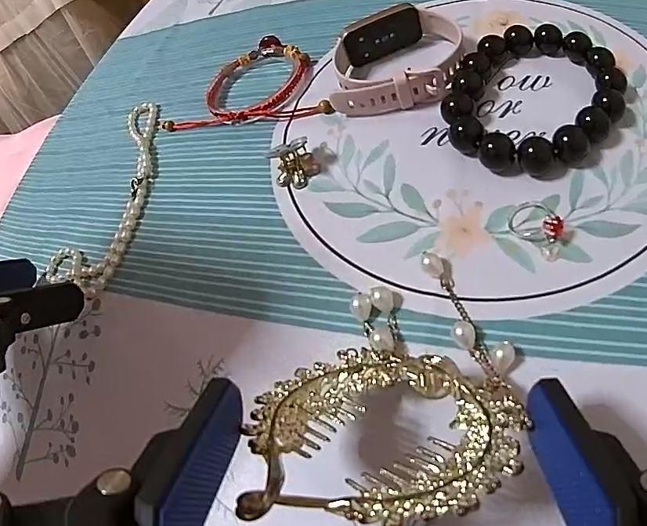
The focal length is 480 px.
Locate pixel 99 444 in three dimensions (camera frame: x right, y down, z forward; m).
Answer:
(-0.096, 0.075, 0.176)

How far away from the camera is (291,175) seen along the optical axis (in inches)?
8.22

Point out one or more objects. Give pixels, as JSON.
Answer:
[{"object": "ring", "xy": [539, 223]}, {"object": "pink smart band", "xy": [390, 63]}, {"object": "black bead bracelet", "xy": [539, 103]}, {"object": "red cord bracelet", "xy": [257, 79]}]

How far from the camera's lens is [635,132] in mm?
164

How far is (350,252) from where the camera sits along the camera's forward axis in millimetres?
181

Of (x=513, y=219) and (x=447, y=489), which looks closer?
(x=447, y=489)

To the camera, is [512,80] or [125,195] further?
[125,195]

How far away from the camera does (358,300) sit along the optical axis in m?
0.168

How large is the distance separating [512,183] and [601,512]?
0.437 ft

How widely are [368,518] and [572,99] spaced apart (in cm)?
18.5

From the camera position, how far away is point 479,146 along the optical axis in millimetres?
173

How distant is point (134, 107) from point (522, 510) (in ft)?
1.027

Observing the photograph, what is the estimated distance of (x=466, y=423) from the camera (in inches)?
4.55

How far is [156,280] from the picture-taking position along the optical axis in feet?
0.684

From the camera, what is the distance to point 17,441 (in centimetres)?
19.4

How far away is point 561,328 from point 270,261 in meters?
0.112

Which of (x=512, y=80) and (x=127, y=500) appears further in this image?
(x=512, y=80)

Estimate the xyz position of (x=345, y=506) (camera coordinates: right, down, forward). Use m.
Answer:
(0.004, 0.062, 0.112)
